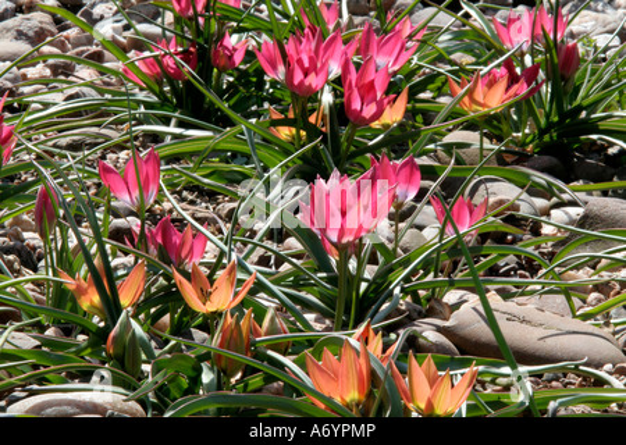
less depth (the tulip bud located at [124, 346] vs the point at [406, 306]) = tulip bud located at [124, 346]
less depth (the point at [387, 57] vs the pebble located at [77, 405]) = pebble located at [77, 405]
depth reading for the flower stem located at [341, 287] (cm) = 87.9
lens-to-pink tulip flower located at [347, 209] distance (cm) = 82.6
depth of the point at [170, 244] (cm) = 92.0
